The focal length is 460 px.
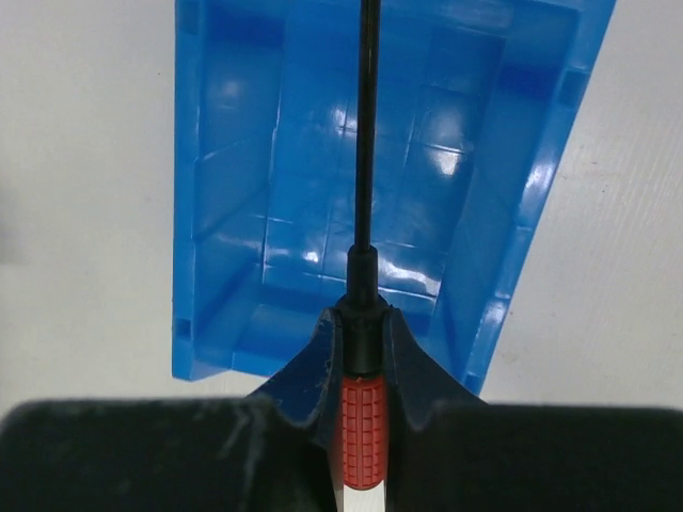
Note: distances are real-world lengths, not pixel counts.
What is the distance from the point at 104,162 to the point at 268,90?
132mm

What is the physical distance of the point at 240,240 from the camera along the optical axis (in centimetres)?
26.7

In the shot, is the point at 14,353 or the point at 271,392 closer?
the point at 271,392

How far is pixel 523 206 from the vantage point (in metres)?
0.179

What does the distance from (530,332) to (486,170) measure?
0.138 metres

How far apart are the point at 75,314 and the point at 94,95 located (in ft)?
0.555

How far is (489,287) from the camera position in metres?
0.199

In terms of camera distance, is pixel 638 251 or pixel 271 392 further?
pixel 638 251

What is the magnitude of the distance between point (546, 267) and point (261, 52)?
0.220 meters

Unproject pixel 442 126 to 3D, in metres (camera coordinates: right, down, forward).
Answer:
(0.062, -0.079, 0.276)

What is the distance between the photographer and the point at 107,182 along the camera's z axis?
1.045 feet

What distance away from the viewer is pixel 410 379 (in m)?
0.085

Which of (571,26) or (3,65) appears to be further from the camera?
(3,65)

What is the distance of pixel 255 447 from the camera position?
3.3 cm

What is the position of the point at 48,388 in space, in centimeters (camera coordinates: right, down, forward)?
(-24.5, 11.2, 39.9)

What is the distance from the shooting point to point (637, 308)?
304mm

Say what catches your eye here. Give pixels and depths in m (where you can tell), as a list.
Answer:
- red handle (363, 428)
- thin black shaft (367, 128): 0.118 m

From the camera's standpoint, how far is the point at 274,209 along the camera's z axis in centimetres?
31.0
